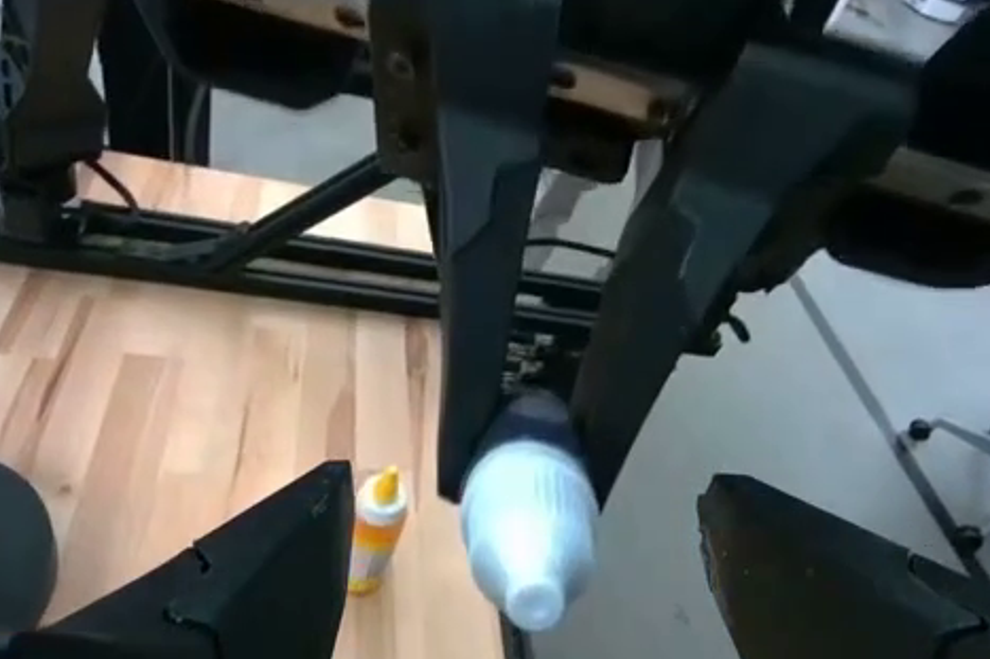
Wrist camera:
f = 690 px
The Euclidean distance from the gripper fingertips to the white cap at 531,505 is 3 cm.
